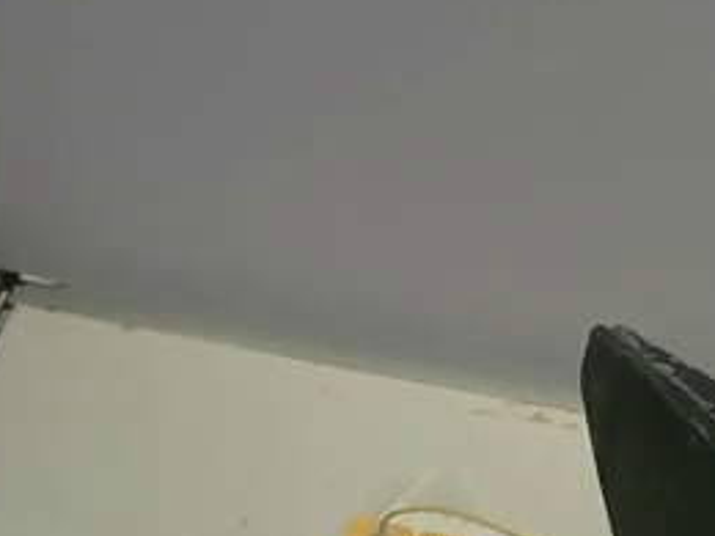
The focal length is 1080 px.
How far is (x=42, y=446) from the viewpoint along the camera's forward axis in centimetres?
75.1

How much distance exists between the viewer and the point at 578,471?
0.829 meters

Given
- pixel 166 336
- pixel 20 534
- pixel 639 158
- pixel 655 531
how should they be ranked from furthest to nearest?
pixel 166 336, pixel 639 158, pixel 20 534, pixel 655 531

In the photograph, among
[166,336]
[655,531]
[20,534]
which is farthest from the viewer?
[166,336]

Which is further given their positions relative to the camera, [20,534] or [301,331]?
[301,331]

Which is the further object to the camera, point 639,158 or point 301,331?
point 301,331

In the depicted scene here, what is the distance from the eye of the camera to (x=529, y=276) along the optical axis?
2.703 feet

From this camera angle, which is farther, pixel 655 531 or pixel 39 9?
pixel 39 9

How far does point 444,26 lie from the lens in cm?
69.8

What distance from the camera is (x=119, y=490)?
2.413 ft

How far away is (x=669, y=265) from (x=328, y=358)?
27.3 centimetres

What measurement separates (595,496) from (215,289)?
330mm

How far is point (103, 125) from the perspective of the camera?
0.780 meters

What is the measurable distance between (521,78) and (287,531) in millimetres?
341

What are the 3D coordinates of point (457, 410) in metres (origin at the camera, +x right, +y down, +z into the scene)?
(0.077, 0.108, 0.840)

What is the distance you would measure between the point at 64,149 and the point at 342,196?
8.37 inches

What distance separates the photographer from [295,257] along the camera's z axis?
83.8 cm

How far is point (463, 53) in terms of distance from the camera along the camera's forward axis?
709mm

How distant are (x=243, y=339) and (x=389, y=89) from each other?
0.255 m

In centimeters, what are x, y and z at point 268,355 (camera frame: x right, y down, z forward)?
(-7.1, 6.8, 85.5)

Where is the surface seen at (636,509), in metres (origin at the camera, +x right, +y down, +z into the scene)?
(0.033, 0.028, 0.129)

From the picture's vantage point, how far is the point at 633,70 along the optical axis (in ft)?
2.306
